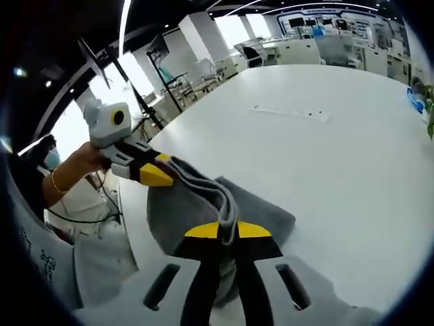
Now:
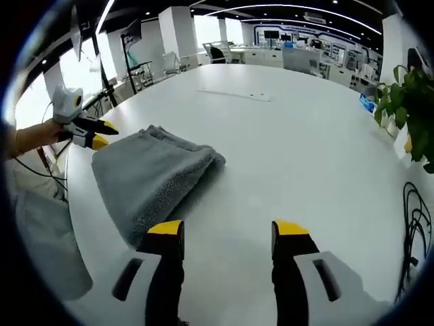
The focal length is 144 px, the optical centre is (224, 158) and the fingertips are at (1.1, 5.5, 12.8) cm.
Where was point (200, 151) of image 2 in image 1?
[276, 215]
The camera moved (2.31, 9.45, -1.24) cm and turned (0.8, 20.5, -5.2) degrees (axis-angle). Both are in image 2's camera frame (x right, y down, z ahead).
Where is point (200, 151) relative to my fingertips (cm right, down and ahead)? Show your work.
Same point in image 1: (276, 215)
Lens distortion: too large to triangulate
Estimated depth ≈ 18.5 cm
Right of the camera = (x − centre x) × depth ÷ focal length = (200 − 224) × 18.5 ÷ 144 = -3.1 cm
Down from the camera = (y − centre y) × depth ÷ focal length = (151 − 158) × 18.5 ÷ 144 = -0.9 cm
From the fingertips = (right, down, depth) − fingertips = (-3.1, -0.9, 18.5) − (1.1, 5.5, 12.8) = (-4.2, -6.4, 5.7) cm
Between the fingers? no
